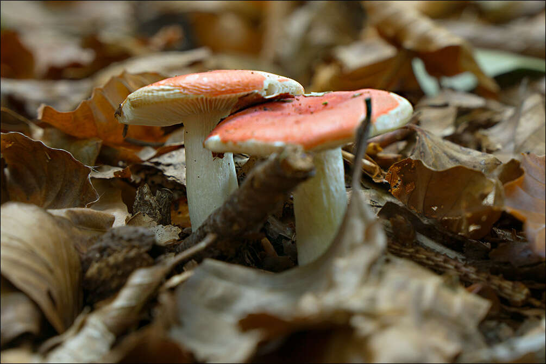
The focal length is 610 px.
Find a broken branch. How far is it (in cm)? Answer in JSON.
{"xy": [252, 200], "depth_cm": 16.0}
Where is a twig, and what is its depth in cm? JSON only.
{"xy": [463, 271], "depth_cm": 17.4}
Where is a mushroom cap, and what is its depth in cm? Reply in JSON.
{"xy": [308, 121], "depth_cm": 16.3}
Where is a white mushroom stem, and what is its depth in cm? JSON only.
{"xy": [320, 206], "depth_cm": 18.0}
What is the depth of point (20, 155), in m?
0.21
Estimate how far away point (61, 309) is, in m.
0.16
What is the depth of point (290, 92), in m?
0.20
